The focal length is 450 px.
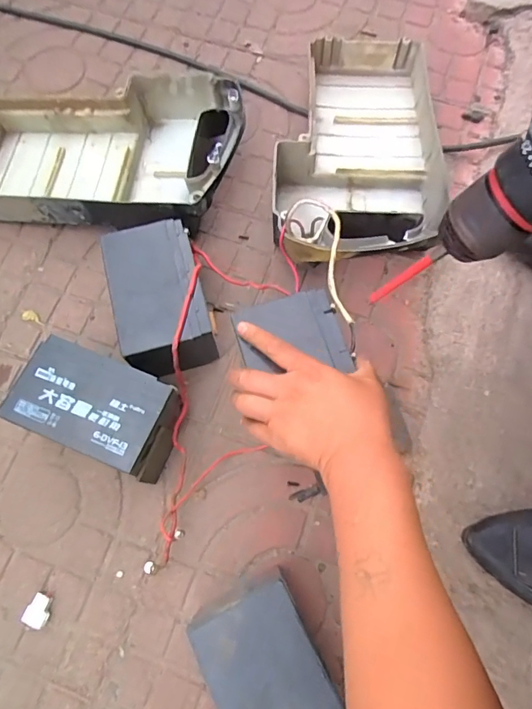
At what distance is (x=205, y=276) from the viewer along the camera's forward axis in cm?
60.5

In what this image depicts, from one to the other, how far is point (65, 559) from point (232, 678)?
9.30 inches

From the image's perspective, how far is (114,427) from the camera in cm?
44.4

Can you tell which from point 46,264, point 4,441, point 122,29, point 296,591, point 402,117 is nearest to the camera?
point 296,591

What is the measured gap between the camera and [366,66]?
0.702 metres

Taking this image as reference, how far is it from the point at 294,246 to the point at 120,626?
0.462 m

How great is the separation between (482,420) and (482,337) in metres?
0.106

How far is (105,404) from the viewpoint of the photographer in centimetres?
45.2

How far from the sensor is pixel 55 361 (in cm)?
46.5

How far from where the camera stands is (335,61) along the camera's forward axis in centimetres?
69.4

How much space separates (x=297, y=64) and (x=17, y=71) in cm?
45.1

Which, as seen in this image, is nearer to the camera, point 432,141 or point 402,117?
point 432,141

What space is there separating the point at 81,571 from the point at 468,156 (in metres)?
0.756

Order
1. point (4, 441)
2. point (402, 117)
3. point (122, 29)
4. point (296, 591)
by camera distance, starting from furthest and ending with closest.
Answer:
point (122, 29), point (402, 117), point (4, 441), point (296, 591)

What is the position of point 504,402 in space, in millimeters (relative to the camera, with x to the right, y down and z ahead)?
(277, 56, 522)

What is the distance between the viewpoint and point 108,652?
47.4 centimetres

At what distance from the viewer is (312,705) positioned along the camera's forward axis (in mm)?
372

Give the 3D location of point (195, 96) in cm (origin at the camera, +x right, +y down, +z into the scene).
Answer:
(-10.1, -36.9, 64.3)

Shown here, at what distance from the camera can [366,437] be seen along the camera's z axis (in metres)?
0.330

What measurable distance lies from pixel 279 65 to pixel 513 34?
392 millimetres

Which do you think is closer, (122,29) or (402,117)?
(402,117)

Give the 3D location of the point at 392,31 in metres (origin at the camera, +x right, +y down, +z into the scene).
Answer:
(0.214, -0.549, 0.763)
